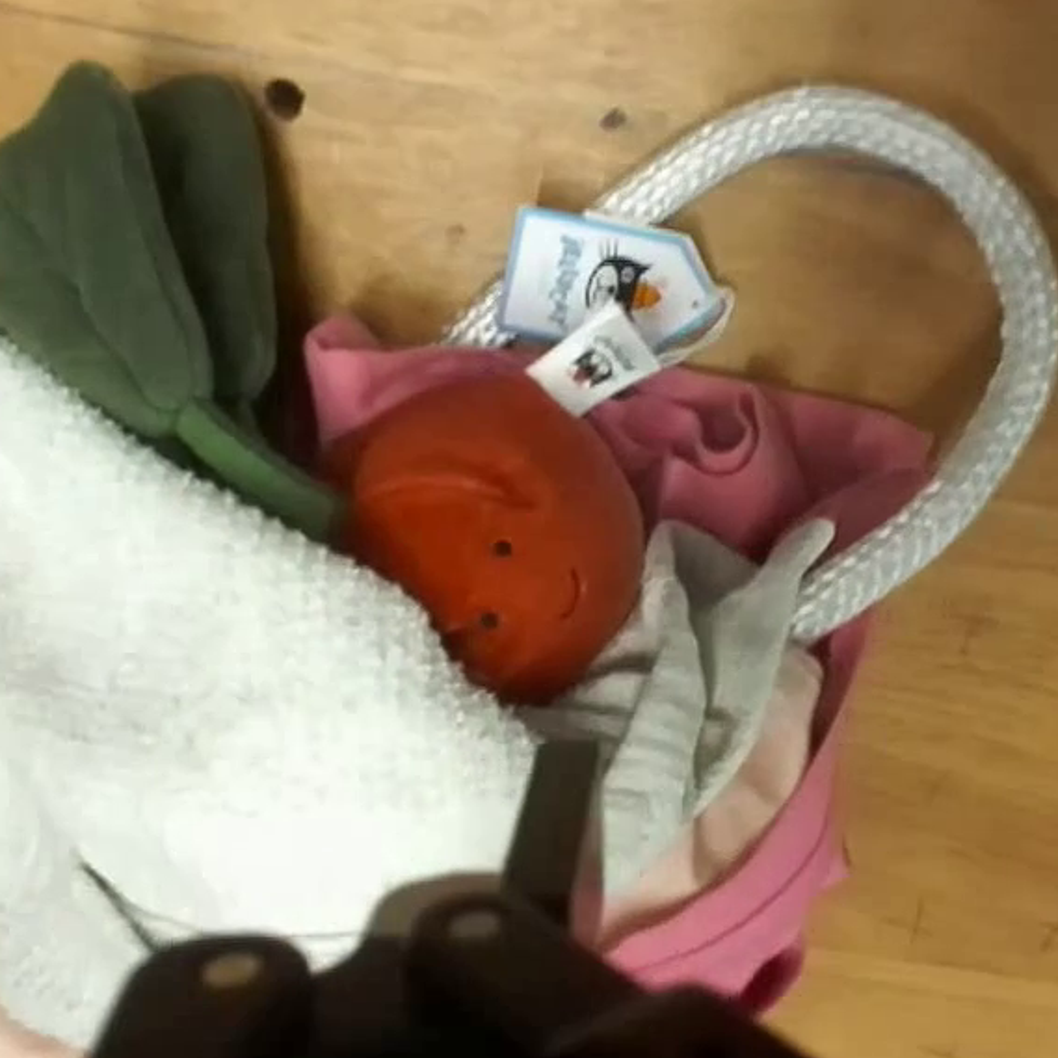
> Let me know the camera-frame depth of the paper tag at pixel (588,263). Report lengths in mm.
320 mm
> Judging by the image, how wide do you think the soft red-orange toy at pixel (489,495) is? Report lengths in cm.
6.7 cm
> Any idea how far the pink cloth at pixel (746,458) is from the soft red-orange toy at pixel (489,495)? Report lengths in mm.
67 mm
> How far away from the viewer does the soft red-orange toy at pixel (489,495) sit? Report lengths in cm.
27.7 cm
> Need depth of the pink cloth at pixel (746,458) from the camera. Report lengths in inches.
12.5 in
